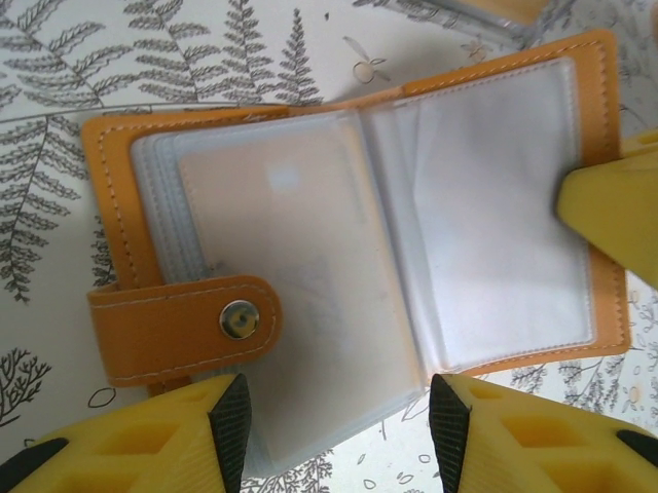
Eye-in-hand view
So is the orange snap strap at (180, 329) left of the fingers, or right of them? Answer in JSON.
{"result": "left"}
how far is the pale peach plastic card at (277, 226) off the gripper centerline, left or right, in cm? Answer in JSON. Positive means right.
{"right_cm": -1.7}
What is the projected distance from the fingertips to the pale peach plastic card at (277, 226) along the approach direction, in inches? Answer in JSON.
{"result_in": 1.3}
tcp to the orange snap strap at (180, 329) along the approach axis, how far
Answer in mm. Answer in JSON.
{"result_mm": 6}
